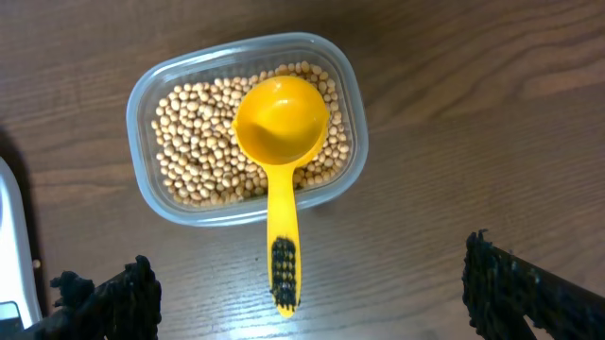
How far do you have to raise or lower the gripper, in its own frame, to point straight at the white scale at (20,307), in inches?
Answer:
The TCP, moving up or down in gripper coordinates to center on the white scale at (20,307), needs to go 5.9 inches down.
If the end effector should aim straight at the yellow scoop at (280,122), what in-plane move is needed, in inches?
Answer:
The lateral and vertical move bringing the gripper in line with the yellow scoop at (280,122) is 0.6 inches left and 0.4 inches up.
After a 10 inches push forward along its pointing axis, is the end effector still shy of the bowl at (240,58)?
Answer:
No.
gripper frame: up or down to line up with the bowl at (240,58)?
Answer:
For pointing at the bowl at (240,58), the required vertical shift in the gripper's frame is up.
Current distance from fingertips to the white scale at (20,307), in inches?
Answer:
From the fingertips, the distance to the white scale at (20,307) comes to 12.2 inches.
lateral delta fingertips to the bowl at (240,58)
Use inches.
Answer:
Seen from the wrist camera, the bowl at (240,58) is offset from the fingertips by 1.7 inches left.
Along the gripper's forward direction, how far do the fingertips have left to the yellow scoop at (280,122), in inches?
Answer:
Only counting the approach direction, the yellow scoop at (280,122) is forward of the fingertip plane by 5.7 inches.
